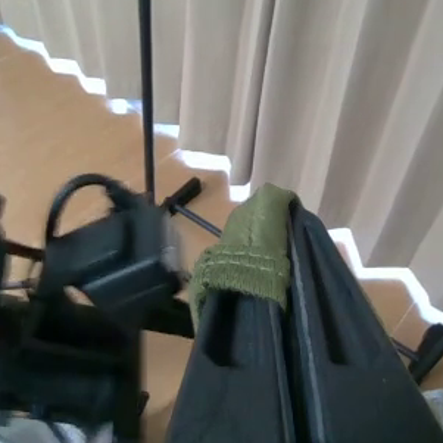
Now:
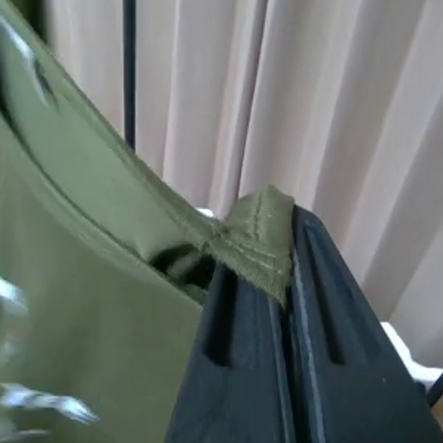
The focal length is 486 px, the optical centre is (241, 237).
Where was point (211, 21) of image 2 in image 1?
out of view
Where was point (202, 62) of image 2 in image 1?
out of view
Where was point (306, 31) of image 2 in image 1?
out of view
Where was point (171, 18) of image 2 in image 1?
out of view
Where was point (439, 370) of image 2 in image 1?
out of view
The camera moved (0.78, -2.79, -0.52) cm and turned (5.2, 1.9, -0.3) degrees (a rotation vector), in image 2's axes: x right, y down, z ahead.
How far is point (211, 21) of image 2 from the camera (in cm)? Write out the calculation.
Same point in image 1: out of view, so can't triangulate
Depth by eye ≈ 93.3 cm
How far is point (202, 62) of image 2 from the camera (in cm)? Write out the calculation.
Same point in image 1: out of view, so can't triangulate
Depth by eye ≈ 100.0 cm
